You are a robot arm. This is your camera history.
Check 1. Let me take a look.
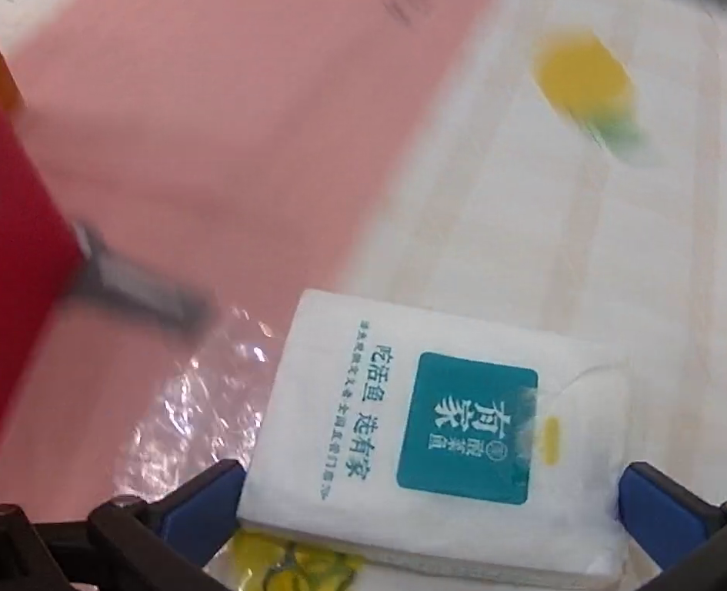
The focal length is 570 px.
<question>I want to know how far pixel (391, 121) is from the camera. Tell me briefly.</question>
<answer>0.231 m or so.</answer>
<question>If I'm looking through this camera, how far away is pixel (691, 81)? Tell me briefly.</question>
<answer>Pixel (691, 81) sits about 0.241 m away.</answer>
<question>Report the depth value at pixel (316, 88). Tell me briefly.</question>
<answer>It's about 0.245 m away.</answer>
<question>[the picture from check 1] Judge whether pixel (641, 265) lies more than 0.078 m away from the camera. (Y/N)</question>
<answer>Y</answer>
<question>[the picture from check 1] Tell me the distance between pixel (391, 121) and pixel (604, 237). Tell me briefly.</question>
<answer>That's roughly 0.098 m.</answer>
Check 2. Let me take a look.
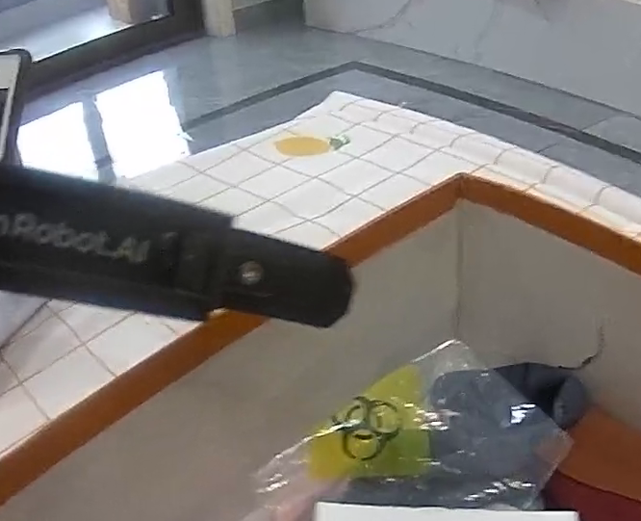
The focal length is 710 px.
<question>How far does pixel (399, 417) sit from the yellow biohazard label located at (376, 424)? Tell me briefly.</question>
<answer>~0.010 m</answer>
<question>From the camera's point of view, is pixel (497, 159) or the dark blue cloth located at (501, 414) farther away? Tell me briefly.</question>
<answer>Probably pixel (497, 159).</answer>
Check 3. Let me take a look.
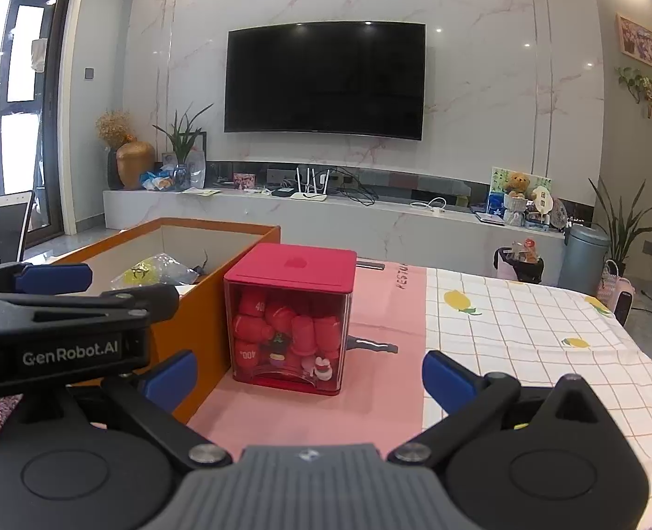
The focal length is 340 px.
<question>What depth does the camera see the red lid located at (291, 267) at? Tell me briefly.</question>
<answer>That's 0.321 m.</answer>
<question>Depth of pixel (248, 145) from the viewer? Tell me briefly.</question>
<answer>Roughly 2.070 m from the viewpoint.</answer>
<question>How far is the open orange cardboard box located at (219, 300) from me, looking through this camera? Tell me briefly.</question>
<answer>That's 0.311 m.</answer>
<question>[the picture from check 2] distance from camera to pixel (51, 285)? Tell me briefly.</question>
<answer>Around 0.110 m.</answer>
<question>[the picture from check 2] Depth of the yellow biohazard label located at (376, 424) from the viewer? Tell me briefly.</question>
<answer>Approximately 0.262 m.</answer>
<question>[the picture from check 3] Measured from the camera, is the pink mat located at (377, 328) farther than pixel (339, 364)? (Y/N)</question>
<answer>Y</answer>
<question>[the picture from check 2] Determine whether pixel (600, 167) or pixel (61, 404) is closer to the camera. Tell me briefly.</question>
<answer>Going with pixel (61, 404).</answer>
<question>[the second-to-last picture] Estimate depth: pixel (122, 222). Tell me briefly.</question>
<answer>It's about 0.113 m away.</answer>
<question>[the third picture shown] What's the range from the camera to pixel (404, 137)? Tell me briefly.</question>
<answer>The camera is 1.744 m from pixel (404, 137).</answer>
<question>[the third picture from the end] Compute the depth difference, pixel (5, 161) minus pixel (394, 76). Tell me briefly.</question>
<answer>Estimated -0.101 m.</answer>
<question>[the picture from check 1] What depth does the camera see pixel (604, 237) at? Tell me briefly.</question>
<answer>About 0.194 m.</answer>
